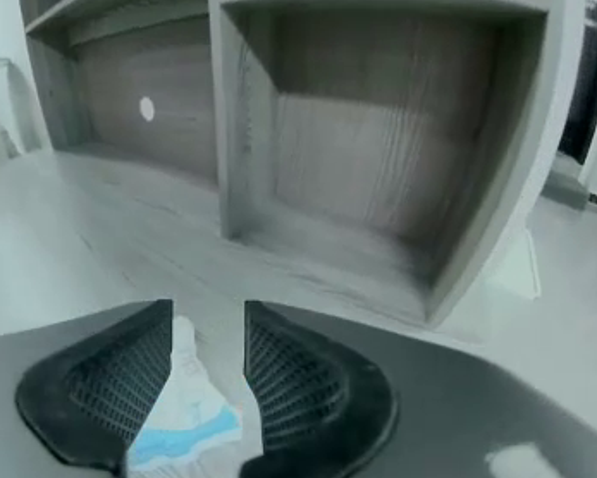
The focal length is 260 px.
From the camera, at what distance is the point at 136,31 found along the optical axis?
303 mm

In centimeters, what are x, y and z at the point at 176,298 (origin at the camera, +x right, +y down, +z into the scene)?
(-11.9, 6.5, 24.6)

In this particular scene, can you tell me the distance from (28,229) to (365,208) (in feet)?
1.625

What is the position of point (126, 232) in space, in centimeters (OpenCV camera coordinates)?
(-22.6, 0.1, 29.8)

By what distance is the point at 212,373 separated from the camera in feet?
0.659

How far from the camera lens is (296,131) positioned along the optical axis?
0.329 metres

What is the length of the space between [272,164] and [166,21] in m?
0.294

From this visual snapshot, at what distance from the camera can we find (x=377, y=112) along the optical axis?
0.920 ft

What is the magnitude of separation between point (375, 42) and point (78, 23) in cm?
64.3

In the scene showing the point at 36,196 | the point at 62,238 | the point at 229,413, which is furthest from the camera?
the point at 36,196

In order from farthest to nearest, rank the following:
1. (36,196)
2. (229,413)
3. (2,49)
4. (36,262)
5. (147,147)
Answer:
(2,49), (147,147), (36,196), (36,262), (229,413)

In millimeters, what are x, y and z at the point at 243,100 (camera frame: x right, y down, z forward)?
(-51, -144, 242)

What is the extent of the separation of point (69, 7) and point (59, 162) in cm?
37.2

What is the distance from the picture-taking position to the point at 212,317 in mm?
240

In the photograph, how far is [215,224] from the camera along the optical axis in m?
0.347

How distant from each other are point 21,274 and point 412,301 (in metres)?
0.451

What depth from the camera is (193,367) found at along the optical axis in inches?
7.88

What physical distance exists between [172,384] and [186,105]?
1.314 ft

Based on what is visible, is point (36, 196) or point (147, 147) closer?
point (36, 196)

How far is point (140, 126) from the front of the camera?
438 mm

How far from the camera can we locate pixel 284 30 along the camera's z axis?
0.248 metres

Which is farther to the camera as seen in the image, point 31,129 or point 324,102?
point 31,129

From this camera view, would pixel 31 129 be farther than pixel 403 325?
Yes
